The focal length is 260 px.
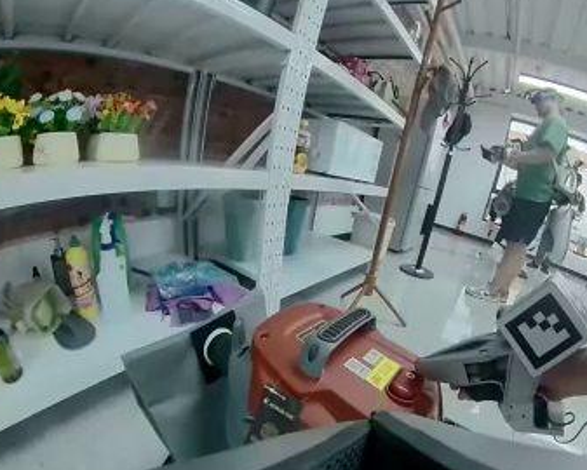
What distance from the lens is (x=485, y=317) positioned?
4.172 feet

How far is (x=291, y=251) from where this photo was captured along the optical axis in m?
1.395

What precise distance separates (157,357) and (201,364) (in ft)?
0.221

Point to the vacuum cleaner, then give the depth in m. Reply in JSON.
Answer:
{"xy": [319, 373], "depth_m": 0.261}

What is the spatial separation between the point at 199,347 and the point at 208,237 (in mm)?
1111

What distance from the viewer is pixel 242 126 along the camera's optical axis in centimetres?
147.3

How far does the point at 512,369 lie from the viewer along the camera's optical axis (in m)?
0.162

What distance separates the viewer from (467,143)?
4.122m

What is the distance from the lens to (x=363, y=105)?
4.477 ft

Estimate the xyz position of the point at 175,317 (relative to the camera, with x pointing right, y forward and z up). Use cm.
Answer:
(-36.2, 76.3, -23.1)

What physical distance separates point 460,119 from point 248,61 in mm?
1527

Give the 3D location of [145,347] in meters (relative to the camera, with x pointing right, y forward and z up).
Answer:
(-0.210, 0.334, -0.141)

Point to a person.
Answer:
(530, 188)

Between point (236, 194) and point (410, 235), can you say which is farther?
point (410, 235)

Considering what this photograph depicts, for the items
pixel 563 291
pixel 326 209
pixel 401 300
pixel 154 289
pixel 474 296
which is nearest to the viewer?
pixel 563 291

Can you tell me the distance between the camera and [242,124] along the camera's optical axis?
1.467 metres

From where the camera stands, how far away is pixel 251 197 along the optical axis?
4.157 feet

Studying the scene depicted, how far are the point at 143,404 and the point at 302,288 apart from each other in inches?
32.98

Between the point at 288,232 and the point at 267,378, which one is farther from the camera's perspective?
the point at 288,232

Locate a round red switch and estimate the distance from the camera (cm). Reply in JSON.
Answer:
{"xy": [408, 385], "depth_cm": 25.1}
